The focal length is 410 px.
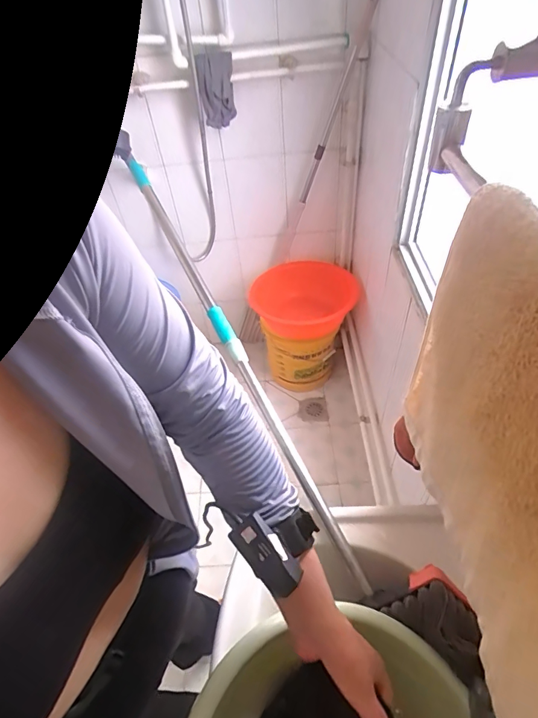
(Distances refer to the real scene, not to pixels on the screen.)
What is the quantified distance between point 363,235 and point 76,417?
128.4 centimetres

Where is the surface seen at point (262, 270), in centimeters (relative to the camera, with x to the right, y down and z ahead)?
(-2.4, -33.9, 157.0)

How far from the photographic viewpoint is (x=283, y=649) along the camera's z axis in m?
0.51

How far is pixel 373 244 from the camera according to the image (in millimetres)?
1343

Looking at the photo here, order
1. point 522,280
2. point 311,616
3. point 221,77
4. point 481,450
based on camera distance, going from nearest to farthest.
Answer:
point 522,280, point 481,450, point 311,616, point 221,77

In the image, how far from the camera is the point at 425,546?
577mm

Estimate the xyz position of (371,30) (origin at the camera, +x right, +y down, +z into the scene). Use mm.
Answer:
(238, -764, 959)

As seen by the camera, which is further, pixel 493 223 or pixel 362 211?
pixel 362 211

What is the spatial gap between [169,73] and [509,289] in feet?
3.94

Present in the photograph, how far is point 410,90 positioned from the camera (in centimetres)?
79.6

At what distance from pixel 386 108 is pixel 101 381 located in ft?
3.29

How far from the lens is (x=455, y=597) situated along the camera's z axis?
1.564ft

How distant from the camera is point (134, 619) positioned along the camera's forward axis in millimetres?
374

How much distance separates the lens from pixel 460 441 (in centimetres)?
28.5

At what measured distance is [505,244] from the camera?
0.747 feet

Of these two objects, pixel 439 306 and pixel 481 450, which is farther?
pixel 439 306

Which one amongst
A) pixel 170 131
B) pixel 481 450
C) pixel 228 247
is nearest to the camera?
pixel 481 450

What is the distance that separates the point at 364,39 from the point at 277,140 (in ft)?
1.13

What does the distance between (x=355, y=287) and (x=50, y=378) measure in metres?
1.29

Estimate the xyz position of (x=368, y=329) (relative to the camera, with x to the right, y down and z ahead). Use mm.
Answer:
(381, -112, 1576)

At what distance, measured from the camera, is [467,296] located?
260 millimetres

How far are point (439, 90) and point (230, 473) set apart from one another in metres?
0.74

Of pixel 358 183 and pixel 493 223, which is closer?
pixel 493 223
